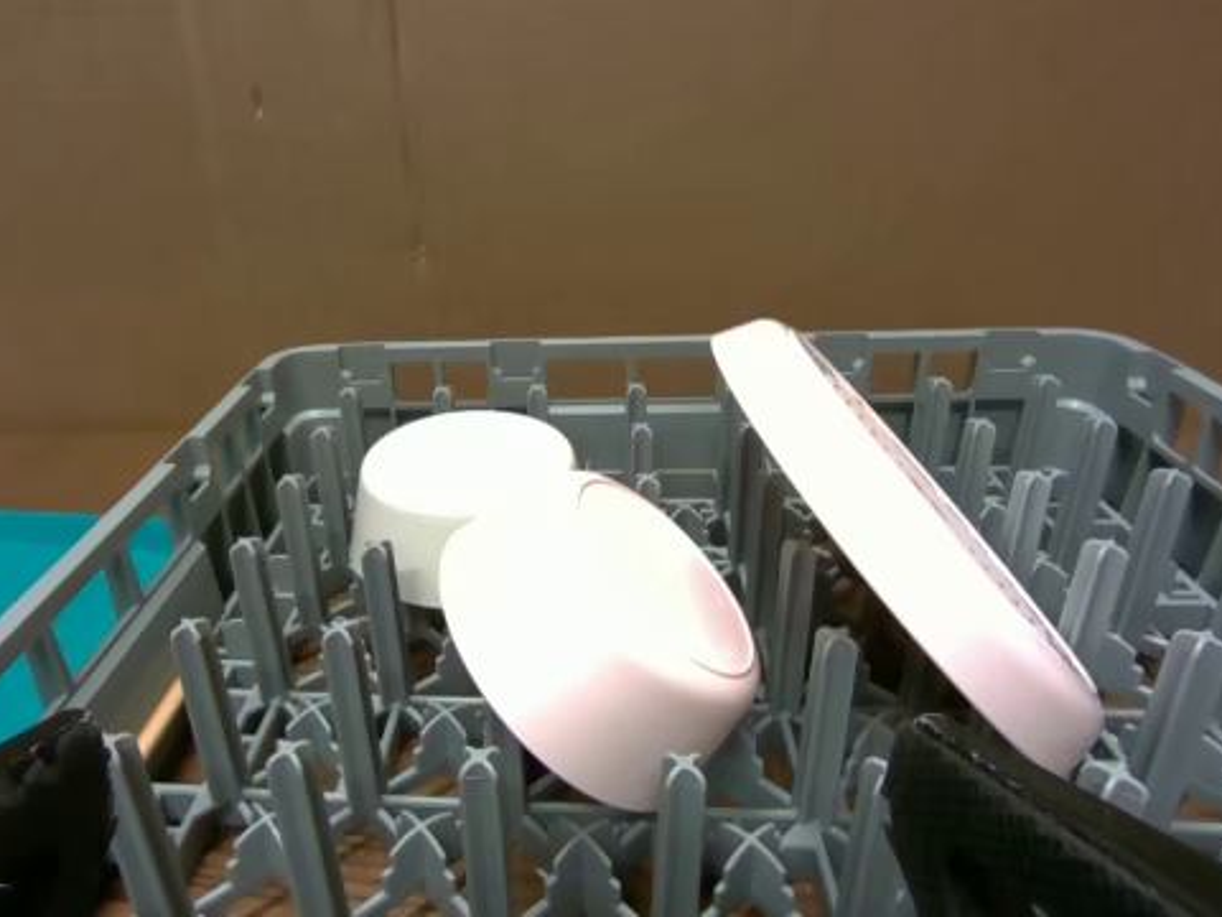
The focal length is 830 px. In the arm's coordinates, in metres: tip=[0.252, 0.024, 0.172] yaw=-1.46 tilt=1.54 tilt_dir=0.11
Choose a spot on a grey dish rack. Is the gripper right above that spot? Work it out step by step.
Grey dish rack: at (1187, 510)
Going straight down, the gripper lands: below the picture
Gap right in the picture ~ 0.321 m
Gap up in the picture ~ 0.271 m
Picture right, in the arm's axes = (cos(yaw), sin(yaw)) = (cos(-1.46), sin(-1.46)) = (0.111, -0.994)
Picture up, in the arm's axes = (-sin(yaw), cos(yaw)) = (0.994, 0.111)
Move = gap right * picture right + gap up * picture up = 0.321 * (0.111, -0.994) + 0.271 * (0.994, 0.111) = (0.305, -0.289) m
Target = tip + move = (0.252, 0.024) + (0.305, -0.289) = (0.557, -0.265) m
Distance to move = sqrt(0.305**2 + (-0.289)**2) = 0.420 m
Lined up (within 0.02 m)? 0.420 >= 0.02, so no
